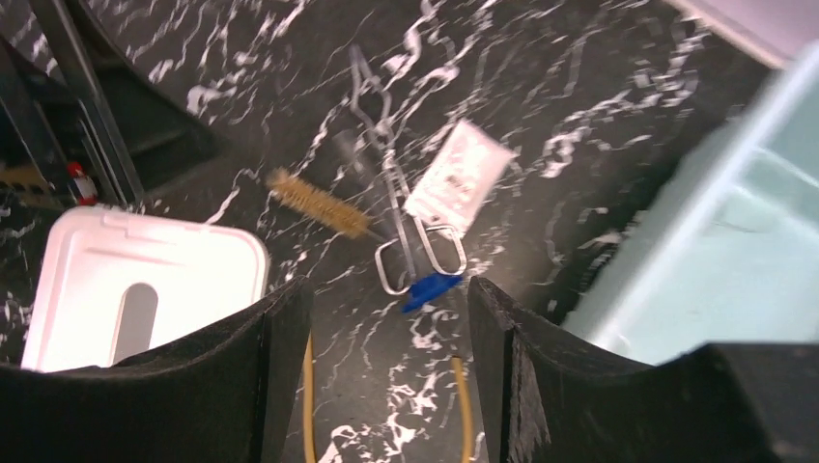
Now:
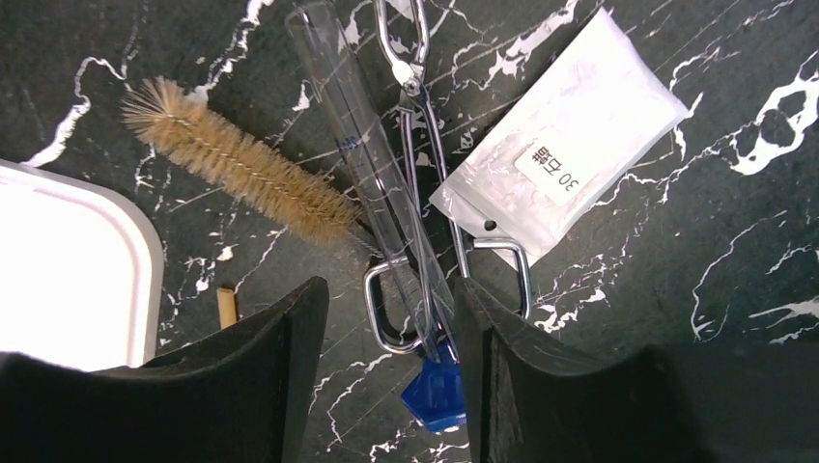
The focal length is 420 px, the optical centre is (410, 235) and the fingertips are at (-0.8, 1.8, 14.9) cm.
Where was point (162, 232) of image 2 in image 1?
[270, 249]
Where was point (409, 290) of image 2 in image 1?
[401, 261]
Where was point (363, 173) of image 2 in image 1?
[371, 203]
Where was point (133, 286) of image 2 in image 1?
[253, 280]
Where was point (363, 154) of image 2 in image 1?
[371, 194]
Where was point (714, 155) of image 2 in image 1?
[535, 171]
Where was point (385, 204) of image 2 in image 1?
[384, 217]
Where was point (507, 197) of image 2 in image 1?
[441, 203]
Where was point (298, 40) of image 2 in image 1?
[337, 149]
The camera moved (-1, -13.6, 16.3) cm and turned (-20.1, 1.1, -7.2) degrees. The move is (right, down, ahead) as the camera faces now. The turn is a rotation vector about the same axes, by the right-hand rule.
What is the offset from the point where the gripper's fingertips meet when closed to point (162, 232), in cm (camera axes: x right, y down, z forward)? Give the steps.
In image 1: (270, 249)
Lens distortion: small
Corrected for the turn = (270, 249) rotated by (20.1, -1.1, 7.2) degrees = (261, 77)
Parallax in y = 77 − 232 = -155 px
Pixels from centre = 77 − 235 = -158 px
Depth = (focal length × move down − pixels from centre × move ahead) / parallax = (420 × (-13.6) − (-158) × 16.3) / (-155) = (-5712 − (-2575.4)) / (-155) = -3136.6 / (-155) = 20.2 cm
Right of the camera = (x − centre x) × depth / focal length = (162 − 410) × 20.2 / 420 = -11.9 cm
Down from the camera = (y − centre y) × depth / focal length = (232 − 235) × 20.2 / 420 = -0.1 cm
Offset = (right, down, depth) − fingertips = (-11.9, -0.1, 20.2) − (-0.8, 1.8, 14.9) = (-11.1, -1.9, 5.3) cm
Is that point where the fingertips would close? no
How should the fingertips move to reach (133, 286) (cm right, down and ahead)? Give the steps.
In image 1: (253, 280)
Lens distortion: small
Corrected for the turn = (253, 280) rotated by (20.1, -1.1, 7.2) degrees = (243, 109)
Parallax in y = 109 − 286 = -177 px
Pixels from centre = 109 − 235 = -126 px
Depth = (focal length × move down − pixels from centre × move ahead) / parallax = (420 × (-13.6) − (-126) × 16.3) / (-177) = (-5712 − (-2053.8)) / (-177) = -3658.2 / (-177) = 20.7 cm
Right of the camera ≈ -13.8 cm
Down from the camera ≈ 2.6 cm
Offset = (right, down, depth) − fingertips = (-13.8, 2.6, 20.7) − (-0.8, 1.8, 14.9) = (-13.0, 0.8, 5.8) cm
Is that point where the fingertips would close? no
